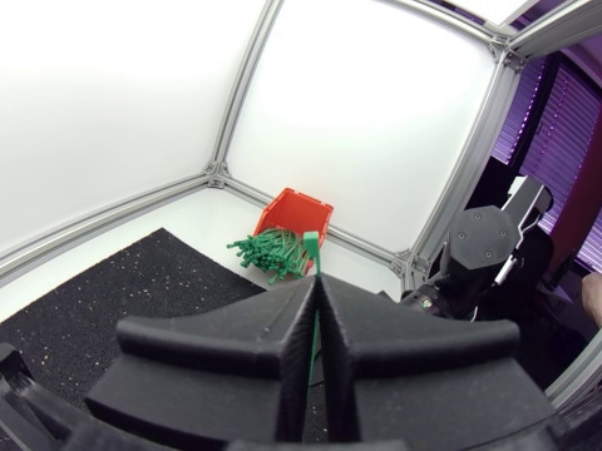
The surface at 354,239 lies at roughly 866 millimetres from the camera.
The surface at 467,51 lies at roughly 593 millimetres from the camera.
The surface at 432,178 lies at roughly 757 millimetres from the camera.
